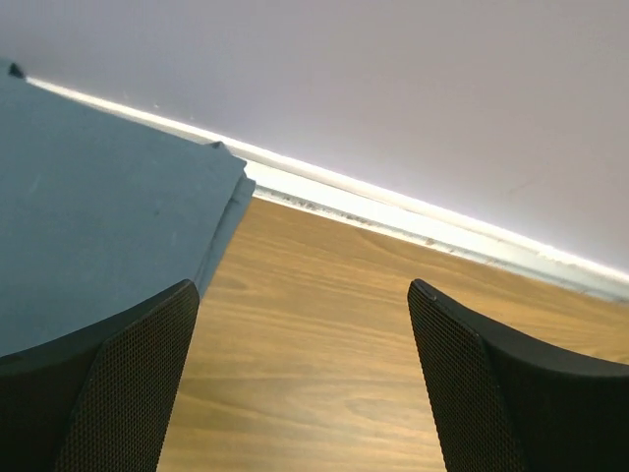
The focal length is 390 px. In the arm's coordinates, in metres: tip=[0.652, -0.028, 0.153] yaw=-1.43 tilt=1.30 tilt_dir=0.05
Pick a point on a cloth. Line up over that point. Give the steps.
Cloth: pixel (119, 208)
Where the gripper would land: (247, 335)
Error right in the picture ~ -0.090 m
Error up in the picture ~ 0.070 m
Picture right, in the arm's axes = (cos(yaw), sin(yaw)) = (cos(-1.43), sin(-1.43)) = (0.140, -0.990)
Picture up, in the arm's axes = (-sin(yaw), cos(yaw)) = (0.990, 0.140)
Move = error right * picture right + error up * picture up = -0.090 * (0.140, -0.990) + 0.070 * (0.990, 0.140) = (0.057, 0.099) m
Goal = tip + move = (0.652, -0.028) + (0.057, 0.099) = (0.709, 0.071) m
Distance to move = sqrt(0.057**2 + 0.099**2) = 0.114 m
Lined up to begin with (within 0.02 m)? 0.114 >= 0.02, so no
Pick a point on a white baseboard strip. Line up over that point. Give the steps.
White baseboard strip: pixel (291, 182)
Where the gripper would land: (247, 335)
Error right in the picture ~ 0.028 m
Error up in the picture ~ 0.125 m
Picture right, in the arm's axes = (cos(yaw), sin(yaw)) = (cos(-1.43), sin(-1.43)) = (0.140, -0.990)
Picture up, in the arm's axes = (-sin(yaw), cos(yaw)) = (0.990, 0.140)
Move = error right * picture right + error up * picture up = 0.028 * (0.140, -0.990) + 0.125 * (0.990, 0.140) = (0.128, -0.010) m
Goal = tip + move = (0.652, -0.028) + (0.128, -0.010) = (0.780, -0.038) m
Distance to move = sqrt(0.128**2 + (-0.010)**2) = 0.128 m
Lined up to begin with (within 0.02 m)? 0.128 >= 0.02, so no
